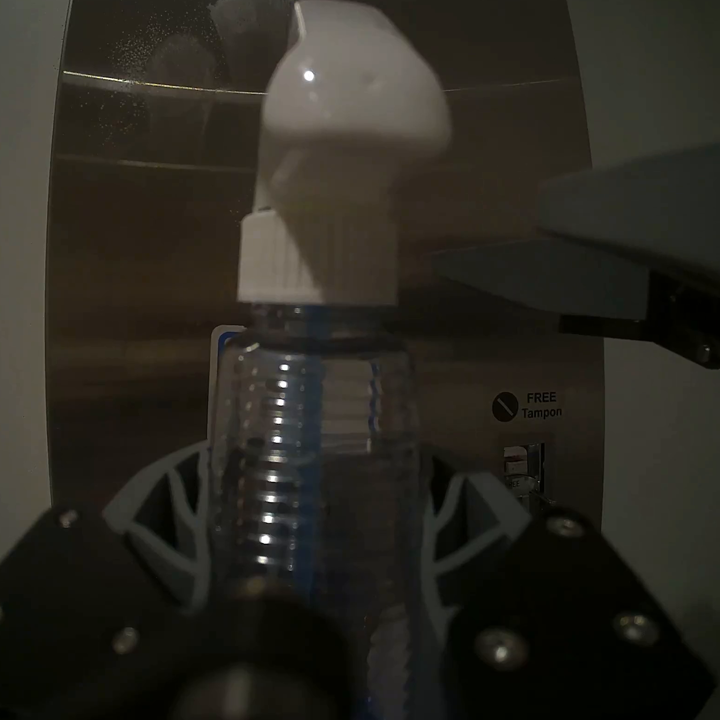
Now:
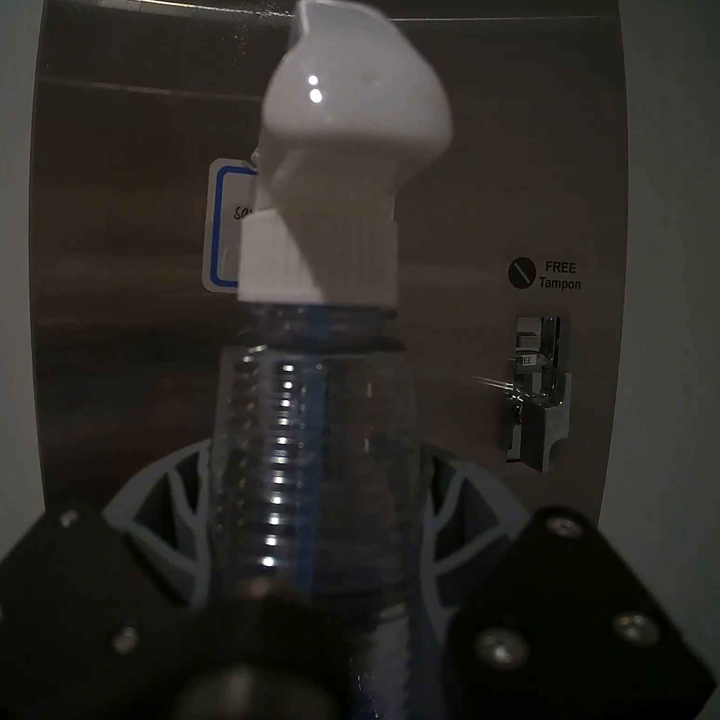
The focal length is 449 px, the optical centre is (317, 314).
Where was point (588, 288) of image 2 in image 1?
[569, 412]
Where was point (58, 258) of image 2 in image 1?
[76, 421]
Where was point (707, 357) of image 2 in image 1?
[694, 443]
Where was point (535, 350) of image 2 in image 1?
[523, 473]
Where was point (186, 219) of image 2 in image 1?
[193, 380]
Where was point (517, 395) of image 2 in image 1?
hidden
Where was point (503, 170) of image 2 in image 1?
[481, 312]
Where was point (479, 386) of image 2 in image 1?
hidden
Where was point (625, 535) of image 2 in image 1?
hidden
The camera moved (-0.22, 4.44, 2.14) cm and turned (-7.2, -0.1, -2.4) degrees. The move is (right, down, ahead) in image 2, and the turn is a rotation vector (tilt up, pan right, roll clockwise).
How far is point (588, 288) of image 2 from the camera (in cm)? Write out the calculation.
Match in image 1: (569, 412)
Lens distortion: too large to triangulate
Depth ~ 23.2 cm
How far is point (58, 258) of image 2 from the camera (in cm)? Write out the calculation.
Match in image 1: (76, 421)
Lens distortion: too large to triangulate
Depth ~ 18.8 cm
